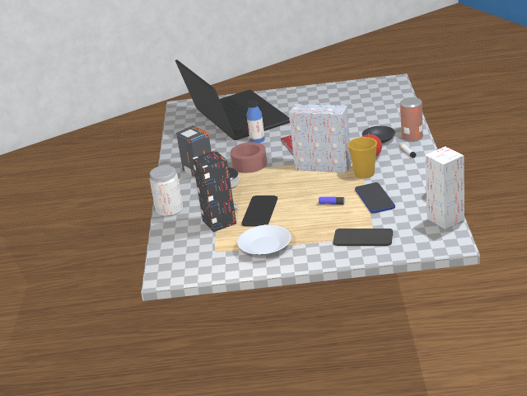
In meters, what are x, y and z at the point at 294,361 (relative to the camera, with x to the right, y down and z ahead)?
(0.109, 0.575, 3.449)

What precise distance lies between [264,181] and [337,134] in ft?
0.847

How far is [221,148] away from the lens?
10.236ft

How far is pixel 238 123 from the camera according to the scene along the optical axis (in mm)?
3233

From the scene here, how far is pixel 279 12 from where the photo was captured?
18.728 feet

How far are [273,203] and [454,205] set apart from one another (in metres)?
0.515

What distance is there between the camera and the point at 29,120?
5180 millimetres

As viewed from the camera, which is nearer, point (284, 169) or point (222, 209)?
point (222, 209)

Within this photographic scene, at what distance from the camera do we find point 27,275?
162.44 inches

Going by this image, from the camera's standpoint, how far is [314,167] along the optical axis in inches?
114.60

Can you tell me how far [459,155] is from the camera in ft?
8.202

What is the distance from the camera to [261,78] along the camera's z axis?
565.7 cm

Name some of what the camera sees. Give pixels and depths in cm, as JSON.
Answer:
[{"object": "bottle", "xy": [255, 122], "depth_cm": 308.3}]

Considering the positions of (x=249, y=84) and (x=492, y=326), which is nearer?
(x=492, y=326)

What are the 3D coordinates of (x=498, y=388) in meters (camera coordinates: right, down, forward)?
(0.770, 0.624, 3.214)

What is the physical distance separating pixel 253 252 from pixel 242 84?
10.400ft

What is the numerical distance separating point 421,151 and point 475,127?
1976 mm

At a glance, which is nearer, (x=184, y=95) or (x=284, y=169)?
(x=284, y=169)
